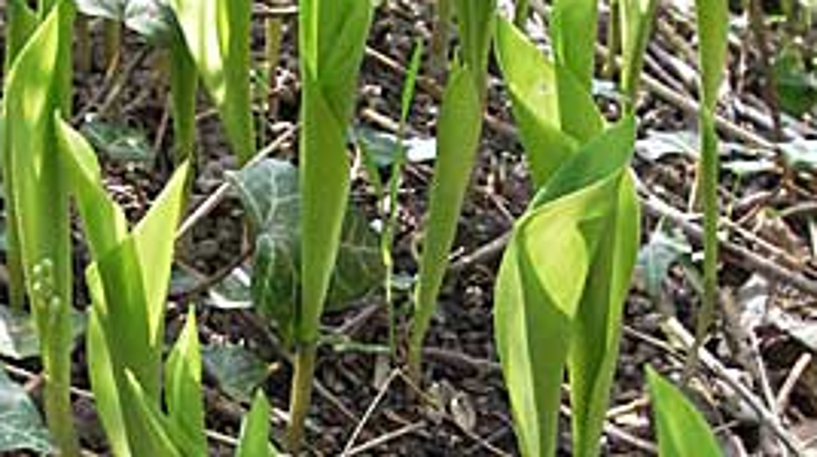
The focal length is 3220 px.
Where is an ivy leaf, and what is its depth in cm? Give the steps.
Location: (285, 245)
Edge pixels: (239, 172), (349, 306)
Span in the image = √((349 - 239)² + (306 - 172)²) = 173 px
True span ≈ 5.0 cm
Distance = focal length · true span / span in the image = 3220 · 5.0 / 173 = 93.1 cm
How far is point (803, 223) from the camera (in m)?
1.155
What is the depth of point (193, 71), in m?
0.954
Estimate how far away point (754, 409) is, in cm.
100.3
